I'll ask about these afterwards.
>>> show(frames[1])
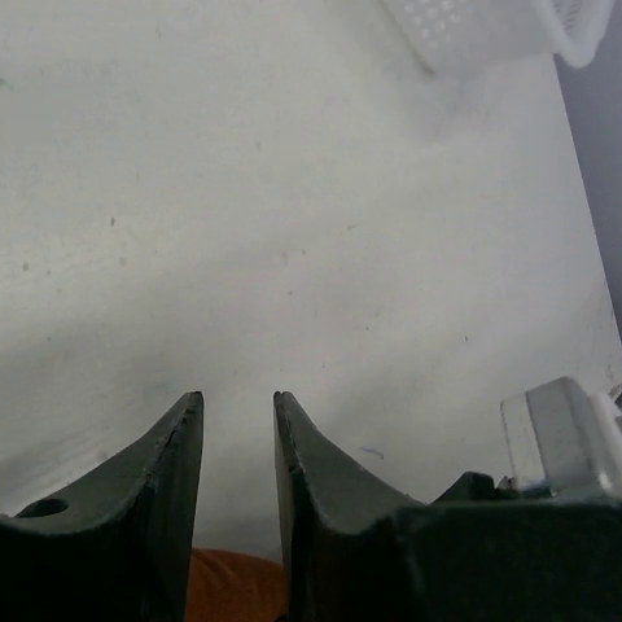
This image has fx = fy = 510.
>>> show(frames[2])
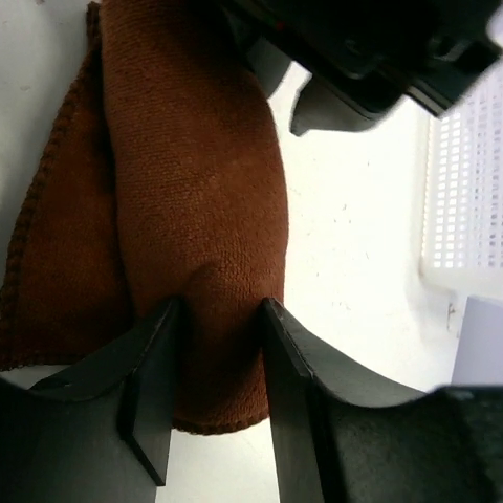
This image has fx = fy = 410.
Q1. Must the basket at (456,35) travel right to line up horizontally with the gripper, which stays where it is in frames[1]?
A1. no

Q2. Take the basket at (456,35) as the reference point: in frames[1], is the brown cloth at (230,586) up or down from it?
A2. down

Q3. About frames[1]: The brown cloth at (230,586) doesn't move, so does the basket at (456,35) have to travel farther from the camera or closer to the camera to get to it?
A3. closer

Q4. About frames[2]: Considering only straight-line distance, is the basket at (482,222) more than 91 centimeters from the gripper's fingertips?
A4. no

